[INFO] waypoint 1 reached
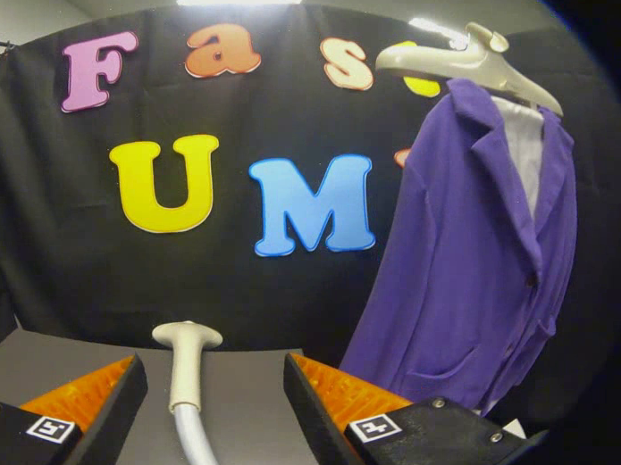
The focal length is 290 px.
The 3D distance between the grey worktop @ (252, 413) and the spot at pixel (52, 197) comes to 32 inches.
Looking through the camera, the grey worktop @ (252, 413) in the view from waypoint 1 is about 11 inches away.
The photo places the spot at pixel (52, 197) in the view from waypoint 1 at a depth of 23 inches.
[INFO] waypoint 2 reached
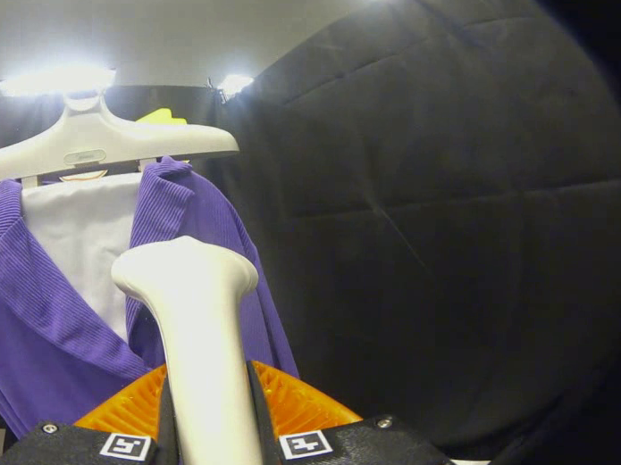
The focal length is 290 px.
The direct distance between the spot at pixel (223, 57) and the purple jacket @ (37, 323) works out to 111 inches.
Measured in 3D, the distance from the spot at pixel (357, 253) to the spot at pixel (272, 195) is 15 inches.
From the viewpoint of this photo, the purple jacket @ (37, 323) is 6 inches away.
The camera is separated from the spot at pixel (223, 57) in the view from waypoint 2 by 85 inches.
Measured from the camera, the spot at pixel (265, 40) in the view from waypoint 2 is 80 inches away.
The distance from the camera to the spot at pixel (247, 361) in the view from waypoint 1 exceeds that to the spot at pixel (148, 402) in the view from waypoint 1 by 4 inches.
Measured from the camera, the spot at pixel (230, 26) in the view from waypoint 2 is 66 inches away.
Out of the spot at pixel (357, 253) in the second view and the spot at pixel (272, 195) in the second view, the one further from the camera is the spot at pixel (272, 195) in the second view.
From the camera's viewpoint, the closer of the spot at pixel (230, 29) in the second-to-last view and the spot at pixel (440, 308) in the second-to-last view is the spot at pixel (440, 308) in the second-to-last view.
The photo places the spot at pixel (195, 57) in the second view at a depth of 80 inches.
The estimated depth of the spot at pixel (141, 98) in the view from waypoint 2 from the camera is 35 inches.
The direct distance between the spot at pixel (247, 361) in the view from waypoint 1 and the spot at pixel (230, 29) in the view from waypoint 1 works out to 40 inches.
